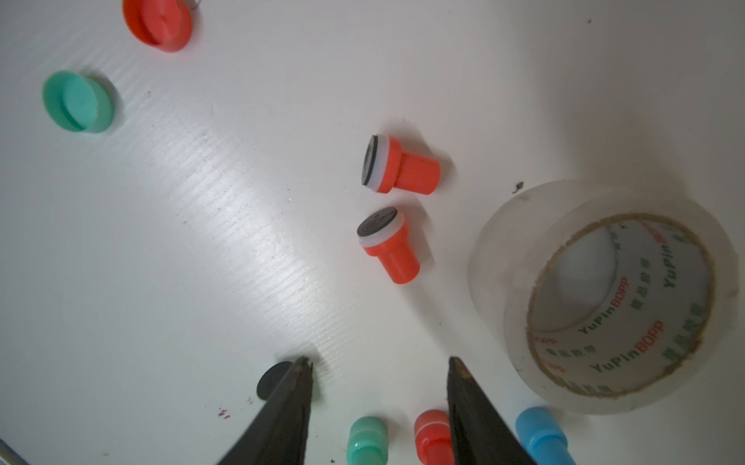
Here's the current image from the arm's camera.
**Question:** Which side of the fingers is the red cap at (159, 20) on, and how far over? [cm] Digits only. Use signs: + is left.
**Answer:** 10.4

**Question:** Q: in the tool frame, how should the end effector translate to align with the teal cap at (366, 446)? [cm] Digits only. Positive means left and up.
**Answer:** 0.9, -9.4

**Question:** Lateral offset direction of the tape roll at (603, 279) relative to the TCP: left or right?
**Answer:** right

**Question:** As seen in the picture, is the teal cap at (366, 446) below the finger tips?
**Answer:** yes

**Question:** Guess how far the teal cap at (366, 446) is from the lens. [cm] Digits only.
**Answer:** 15.9

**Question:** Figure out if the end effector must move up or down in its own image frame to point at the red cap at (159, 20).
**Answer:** up

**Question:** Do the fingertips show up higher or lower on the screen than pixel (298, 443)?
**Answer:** higher

